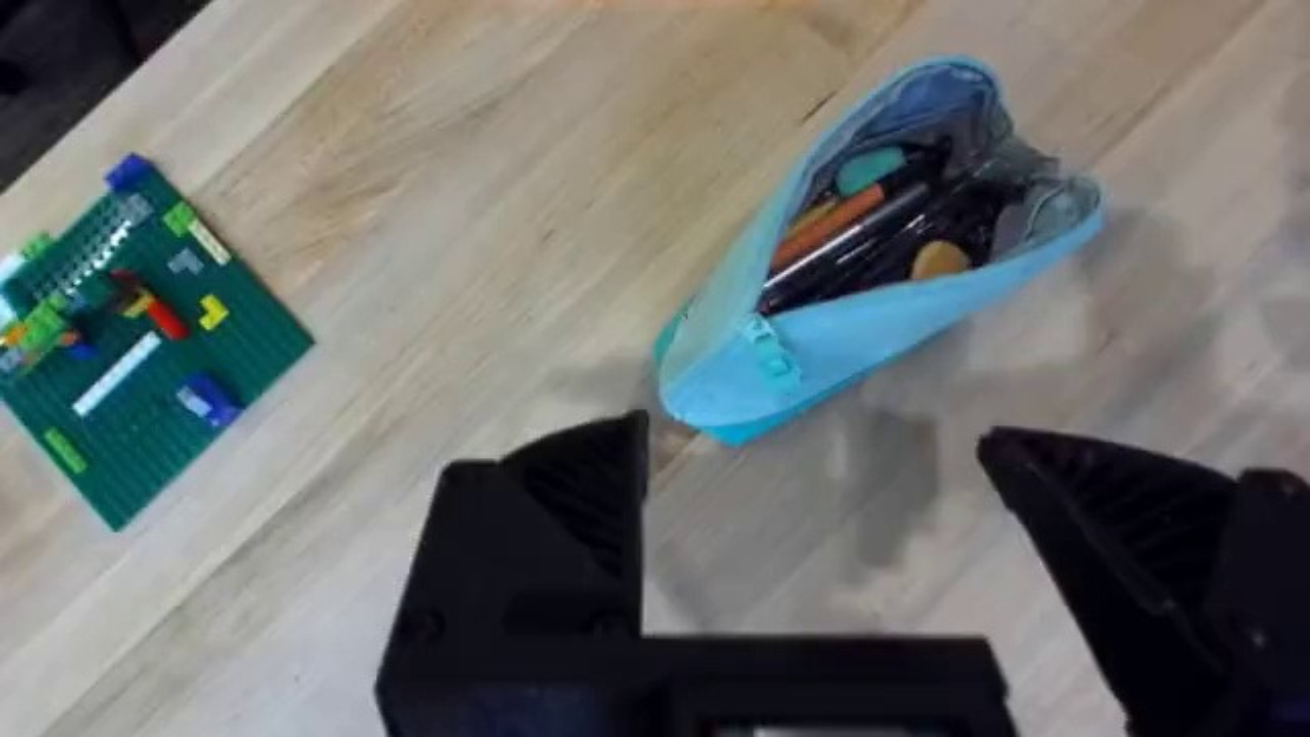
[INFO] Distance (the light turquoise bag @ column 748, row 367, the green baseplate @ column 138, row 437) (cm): 36.4
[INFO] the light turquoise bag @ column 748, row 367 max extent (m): 0.220
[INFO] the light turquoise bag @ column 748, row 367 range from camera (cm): 35.4
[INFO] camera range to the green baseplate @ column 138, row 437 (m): 0.442
